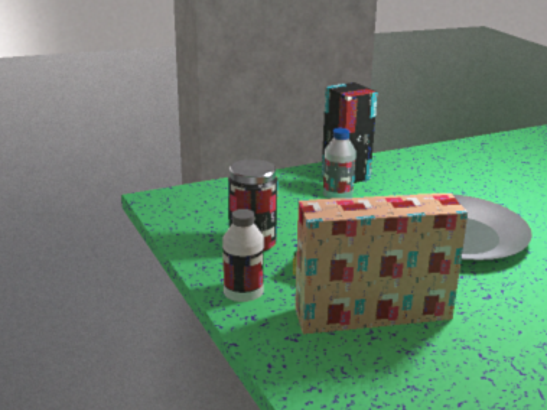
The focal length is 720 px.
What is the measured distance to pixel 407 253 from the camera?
37.28 inches

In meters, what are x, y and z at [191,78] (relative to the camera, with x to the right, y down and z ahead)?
(-0.264, -0.410, 2.407)

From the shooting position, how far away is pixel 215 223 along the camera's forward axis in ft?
4.174

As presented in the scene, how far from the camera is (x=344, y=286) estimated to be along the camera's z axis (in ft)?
3.131

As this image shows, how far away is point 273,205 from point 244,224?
149 mm

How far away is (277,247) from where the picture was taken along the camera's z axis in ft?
3.921

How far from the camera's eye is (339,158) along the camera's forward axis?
1.325m

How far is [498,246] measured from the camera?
1.194 meters

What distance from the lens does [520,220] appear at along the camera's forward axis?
1245mm

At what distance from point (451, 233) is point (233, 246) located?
0.985 feet

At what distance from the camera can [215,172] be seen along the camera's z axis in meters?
2.510

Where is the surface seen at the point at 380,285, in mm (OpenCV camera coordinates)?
(143, 108, 962)

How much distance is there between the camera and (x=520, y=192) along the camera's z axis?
4.614ft

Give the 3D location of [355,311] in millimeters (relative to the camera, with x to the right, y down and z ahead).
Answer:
(111, 144, 975)
